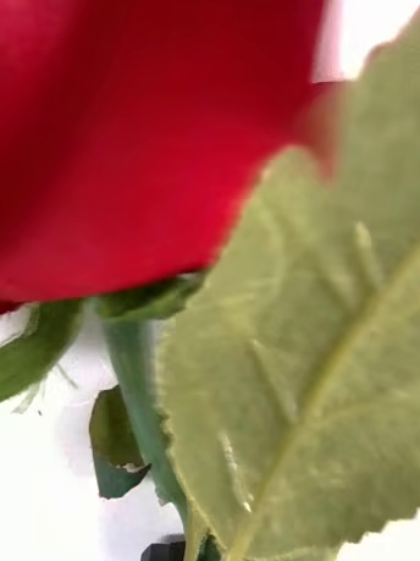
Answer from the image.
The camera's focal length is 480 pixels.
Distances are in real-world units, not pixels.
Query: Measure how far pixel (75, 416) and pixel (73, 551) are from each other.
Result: About 3.2 cm
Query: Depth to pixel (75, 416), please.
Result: About 8.7 cm
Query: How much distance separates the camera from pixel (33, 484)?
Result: About 9.1 cm
